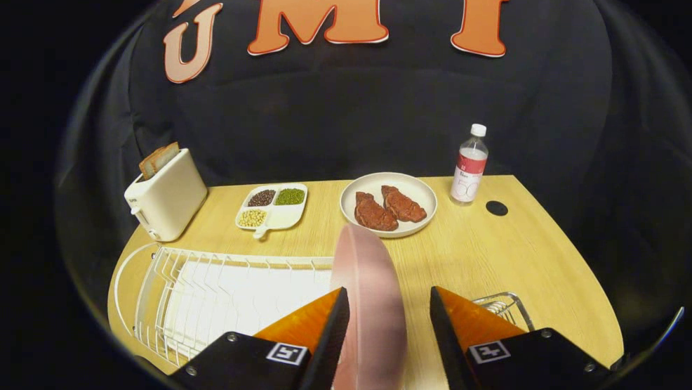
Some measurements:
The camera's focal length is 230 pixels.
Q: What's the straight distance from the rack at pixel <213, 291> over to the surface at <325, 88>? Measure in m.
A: 0.538 m
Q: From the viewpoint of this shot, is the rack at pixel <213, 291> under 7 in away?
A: No
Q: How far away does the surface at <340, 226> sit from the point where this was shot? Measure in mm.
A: 438 mm
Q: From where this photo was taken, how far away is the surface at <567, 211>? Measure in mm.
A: 560 mm
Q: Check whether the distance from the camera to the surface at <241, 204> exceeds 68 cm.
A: No
